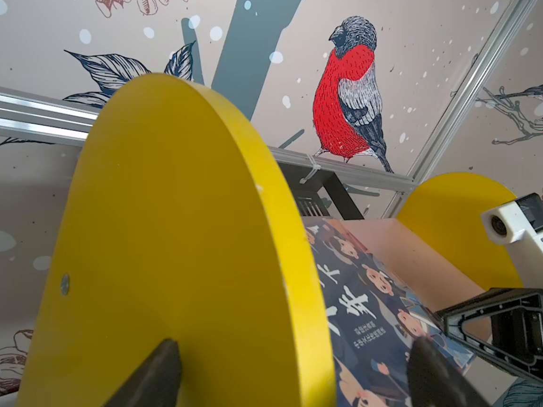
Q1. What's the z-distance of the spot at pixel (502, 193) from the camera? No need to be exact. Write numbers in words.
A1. forty-five centimetres

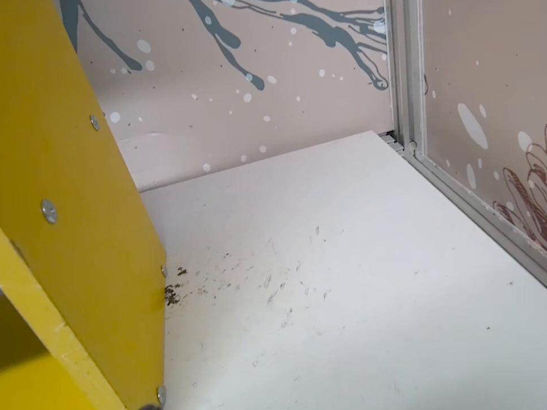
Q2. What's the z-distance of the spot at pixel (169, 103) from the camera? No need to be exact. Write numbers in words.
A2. fifty-two centimetres

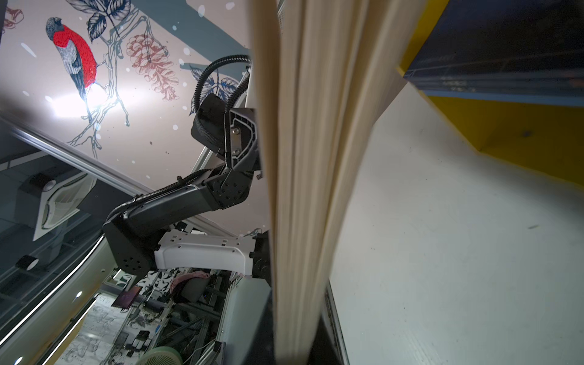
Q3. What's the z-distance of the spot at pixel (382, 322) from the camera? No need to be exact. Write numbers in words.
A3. thirty centimetres

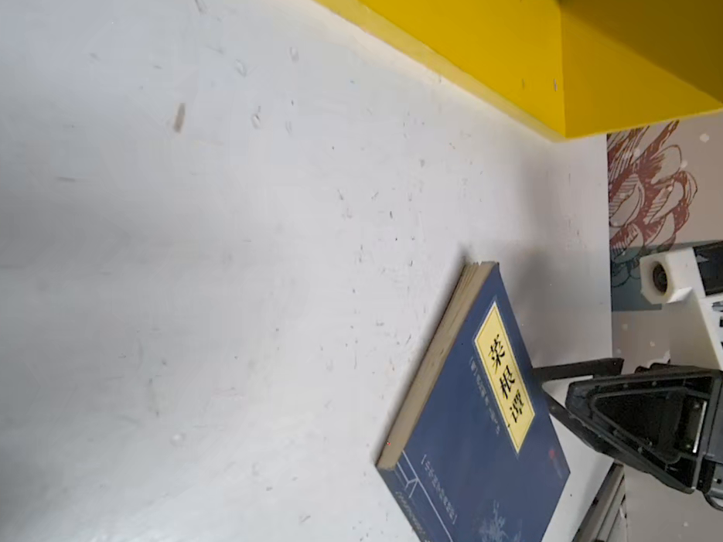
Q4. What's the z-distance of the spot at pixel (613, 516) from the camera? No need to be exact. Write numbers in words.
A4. sixty-five centimetres

